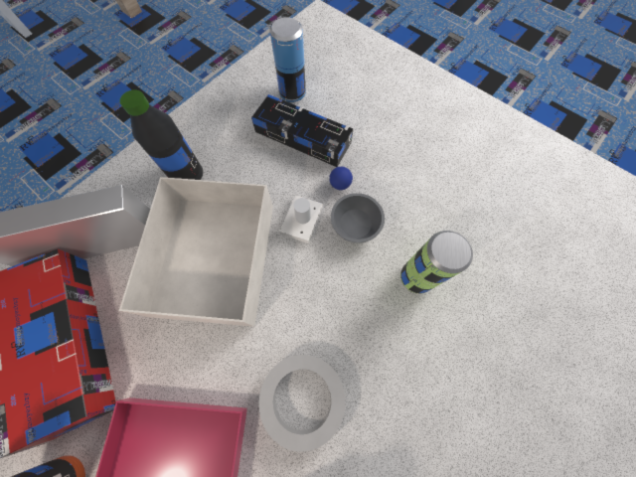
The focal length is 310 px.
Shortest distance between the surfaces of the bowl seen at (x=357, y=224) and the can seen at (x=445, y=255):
59 millimeters
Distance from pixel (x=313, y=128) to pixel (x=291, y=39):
137 millimeters
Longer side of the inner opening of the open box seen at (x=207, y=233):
195 millimeters
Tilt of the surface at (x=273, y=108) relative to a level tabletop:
0 degrees
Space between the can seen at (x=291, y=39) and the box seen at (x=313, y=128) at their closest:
29 millimeters
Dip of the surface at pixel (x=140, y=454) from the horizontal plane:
0 degrees
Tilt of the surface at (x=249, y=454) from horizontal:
0 degrees
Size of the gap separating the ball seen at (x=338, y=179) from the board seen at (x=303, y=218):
35 millimeters
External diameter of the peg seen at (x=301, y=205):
25 millimeters
